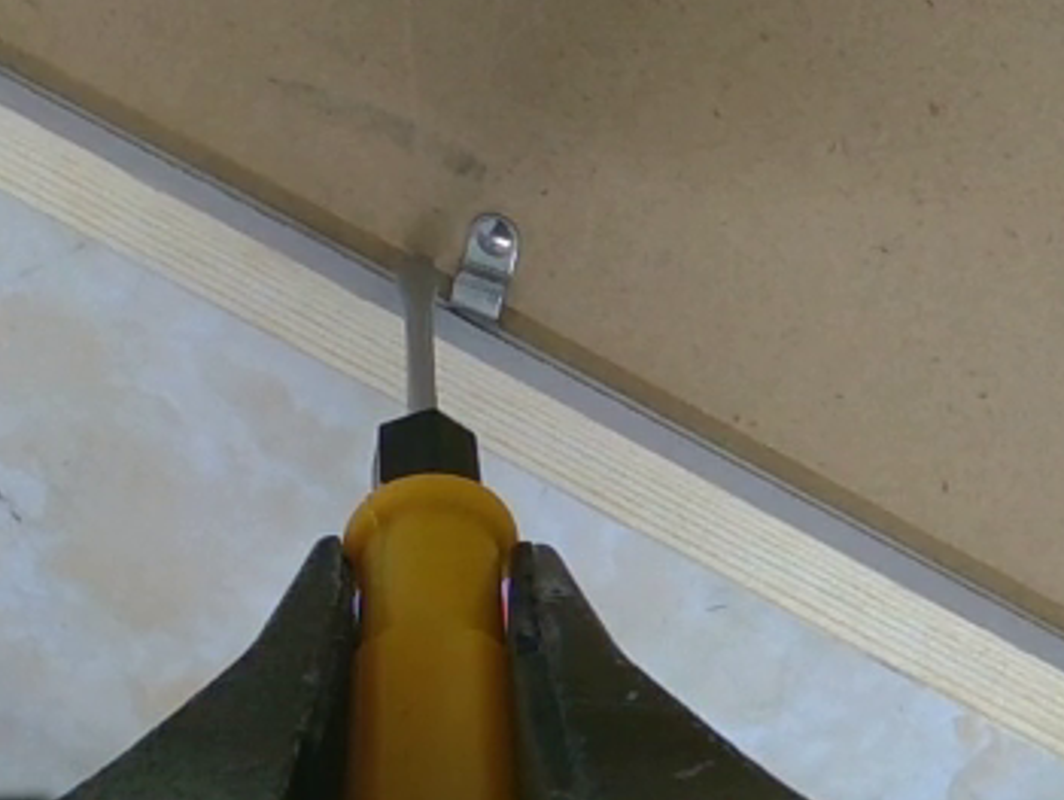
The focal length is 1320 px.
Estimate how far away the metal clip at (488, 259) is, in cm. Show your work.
Actual size ≈ 1.6 cm
Opposite edges: (471, 317), (502, 218)
Size in the image = √((502 - 471)² + (317 - 218)²) = 104 px
Depth = focal length · actual size / size in the image = 1320 · 1.6 / 104 = 20.3 cm
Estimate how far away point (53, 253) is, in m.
0.236
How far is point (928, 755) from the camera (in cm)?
23.2
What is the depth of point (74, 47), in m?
0.205
